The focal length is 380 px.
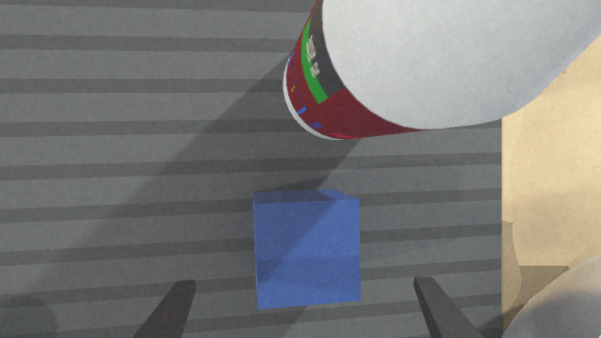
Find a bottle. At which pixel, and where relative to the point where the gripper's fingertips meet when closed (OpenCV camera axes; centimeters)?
[429,62], offset (2.2, -6.0, -6.9)

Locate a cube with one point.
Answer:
(306, 248)

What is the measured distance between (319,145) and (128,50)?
0.336 feet

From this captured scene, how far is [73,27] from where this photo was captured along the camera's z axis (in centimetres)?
17.4

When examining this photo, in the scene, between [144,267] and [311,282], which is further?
[144,267]

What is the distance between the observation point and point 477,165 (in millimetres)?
207

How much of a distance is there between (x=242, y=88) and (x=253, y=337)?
12.6 centimetres

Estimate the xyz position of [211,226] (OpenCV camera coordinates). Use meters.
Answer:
(-0.044, 0.029, 0.187)

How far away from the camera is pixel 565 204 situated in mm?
217

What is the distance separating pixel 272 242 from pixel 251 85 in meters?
0.081

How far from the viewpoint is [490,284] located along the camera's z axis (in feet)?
0.692

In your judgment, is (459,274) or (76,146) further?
(459,274)

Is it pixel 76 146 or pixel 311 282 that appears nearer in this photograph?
pixel 311 282

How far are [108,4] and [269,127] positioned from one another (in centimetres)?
9.4

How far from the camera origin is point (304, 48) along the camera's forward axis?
0.120 metres

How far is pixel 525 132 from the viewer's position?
0.211 meters

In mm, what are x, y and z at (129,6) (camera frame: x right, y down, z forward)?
(-80, -76, 177)

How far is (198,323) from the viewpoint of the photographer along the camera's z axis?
0.189m

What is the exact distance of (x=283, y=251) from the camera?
0.150 metres
